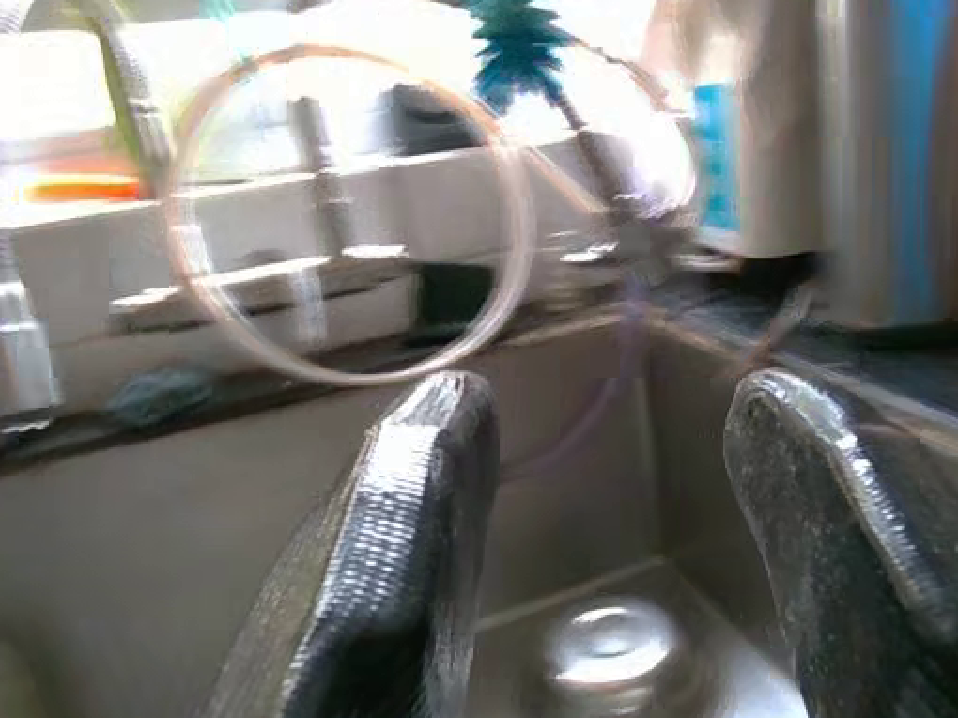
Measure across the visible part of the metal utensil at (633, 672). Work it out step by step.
True size ≈ 12.2 cm
Opposite edges: (523, 699), (700, 656)
Size in the image = sqrt((700 - 523)^2 + (699 - 656)^2) = 182 px
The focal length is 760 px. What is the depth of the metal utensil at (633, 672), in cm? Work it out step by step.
Distance = focal length * true size / size in the image = 760 * 12.2 / 182 = 50.9 cm
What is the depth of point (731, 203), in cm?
53.8
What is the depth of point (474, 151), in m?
0.567
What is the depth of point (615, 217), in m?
0.422
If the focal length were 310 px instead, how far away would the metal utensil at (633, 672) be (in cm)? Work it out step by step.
Distance = focal length * true size / size in the image = 310 * 12.2 / 182 = 20.8 cm
